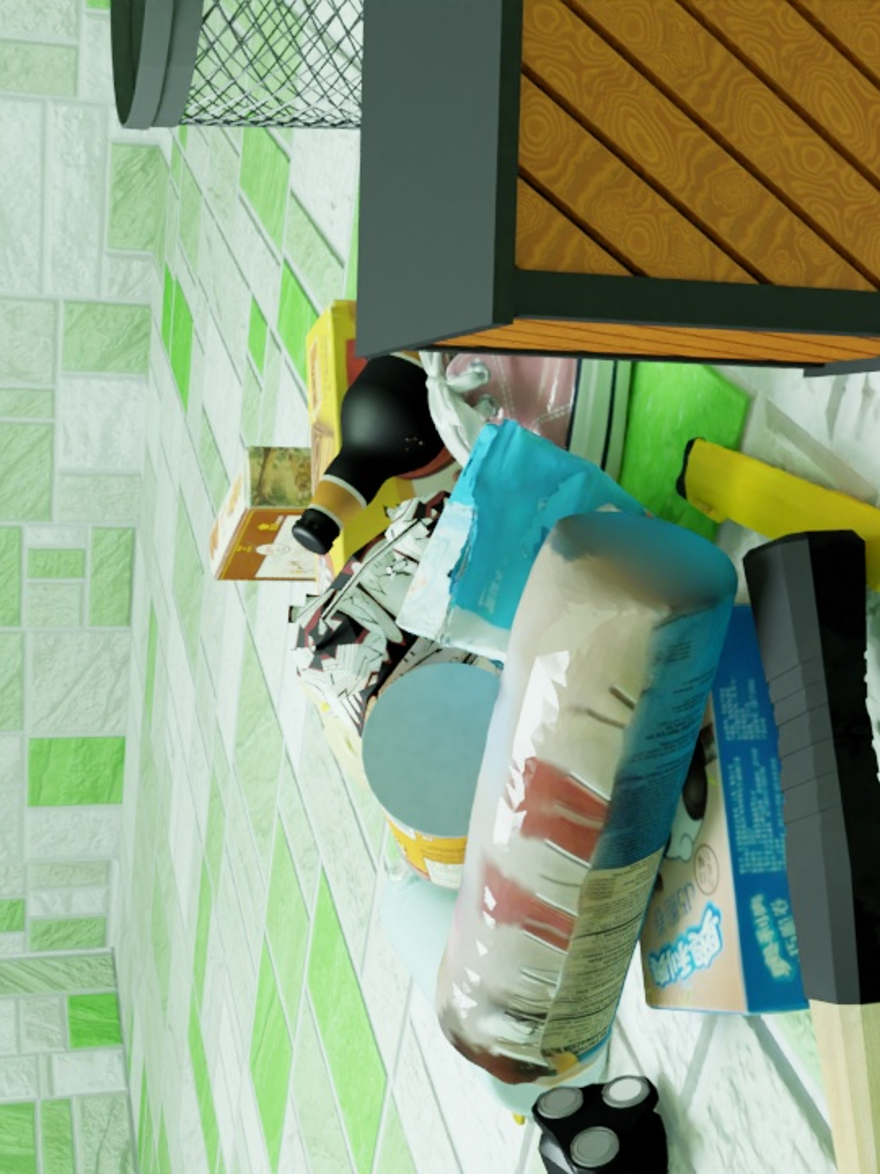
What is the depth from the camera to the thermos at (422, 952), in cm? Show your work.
Opposite edges: (386, 868), (604, 1079)
True span parallel to the image plane ≈ 16.4 cm
Apparent span = √((604 − 386)² + (1079 − 868)²) = 303 px
Focal length ≈ 1500 px
Distance from the camera = focal length × true span ÷ apparent span = 1500 × 16.4 ÷ 303 = 81.2 cm
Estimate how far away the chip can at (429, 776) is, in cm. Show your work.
Opposite edges: (473, 664), (430, 882)
True span parallel to the image plane ≈ 10.8 cm
Apparent span = √((473 − 430)² + (882 − 664)²) = 222 px
Distance from the camera = focal length × true span ÷ apparent span = 1500 × 10.8 ÷ 222 = 73.0 cm
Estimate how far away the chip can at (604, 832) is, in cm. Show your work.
Opposite edges: (654, 516), (502, 1083)
True span parallel to the image plane ≈ 22.5 cm
Apparent span = √((654 − 502)² + (1083 − 516)²) = 587 px
Distance from the camera = focal length × true span ÷ apparent span = 1500 × 22.5 ÷ 587 = 57.5 cm
